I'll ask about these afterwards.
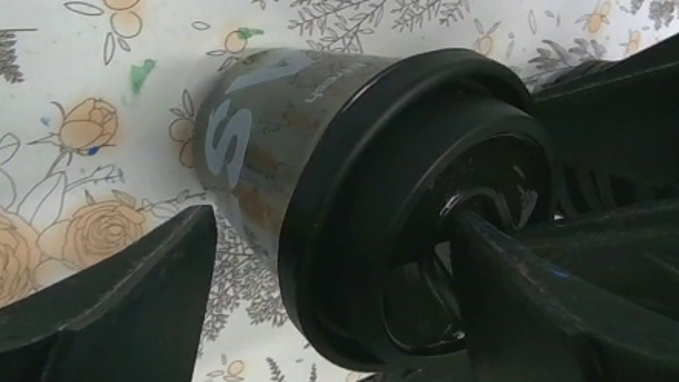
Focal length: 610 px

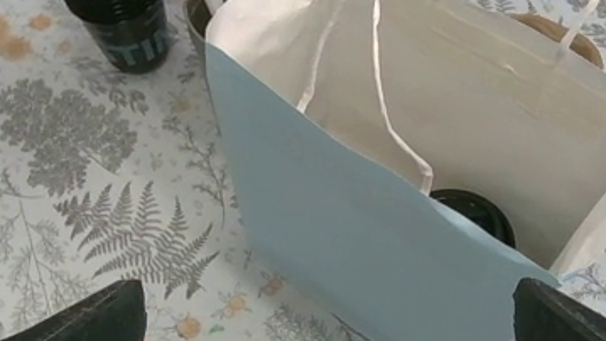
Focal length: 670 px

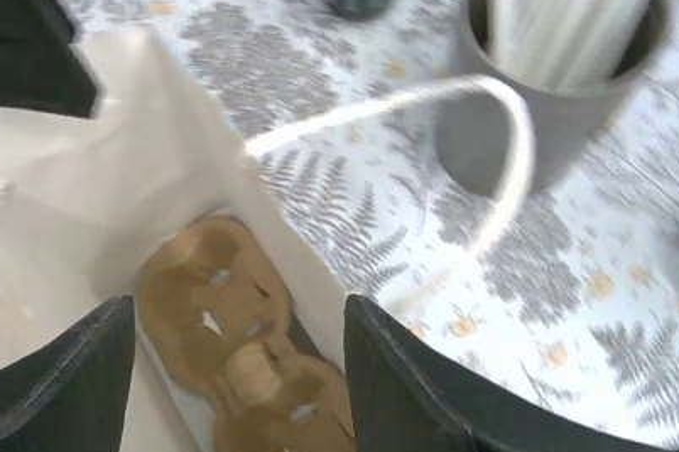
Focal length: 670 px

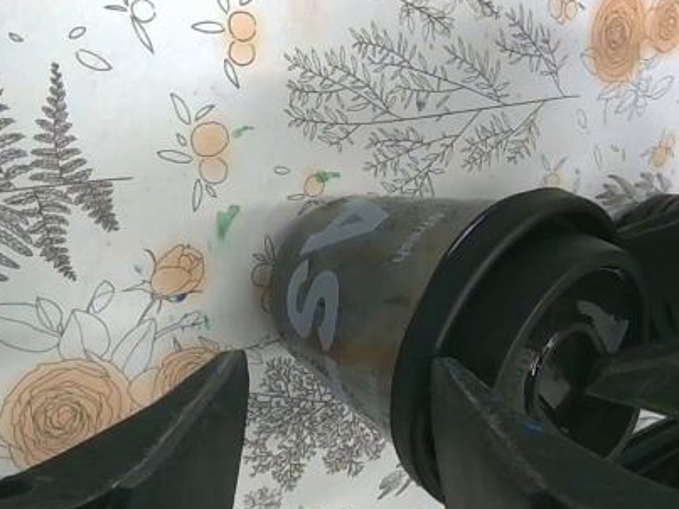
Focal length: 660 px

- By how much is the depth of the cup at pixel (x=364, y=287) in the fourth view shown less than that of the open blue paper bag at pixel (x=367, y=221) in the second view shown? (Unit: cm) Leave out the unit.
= 18.7
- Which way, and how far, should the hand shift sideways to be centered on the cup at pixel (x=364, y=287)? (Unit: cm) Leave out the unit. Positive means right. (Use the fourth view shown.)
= 0.7
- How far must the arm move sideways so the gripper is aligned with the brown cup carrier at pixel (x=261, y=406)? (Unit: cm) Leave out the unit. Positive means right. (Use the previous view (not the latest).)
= 1.2
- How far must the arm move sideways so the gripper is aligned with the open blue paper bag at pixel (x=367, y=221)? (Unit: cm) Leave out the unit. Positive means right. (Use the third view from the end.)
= 1.9
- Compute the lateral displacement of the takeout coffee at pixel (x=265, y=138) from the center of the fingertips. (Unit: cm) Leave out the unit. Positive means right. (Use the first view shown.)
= -1.7
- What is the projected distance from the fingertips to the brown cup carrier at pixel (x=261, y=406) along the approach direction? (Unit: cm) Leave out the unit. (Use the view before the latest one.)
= 10.3
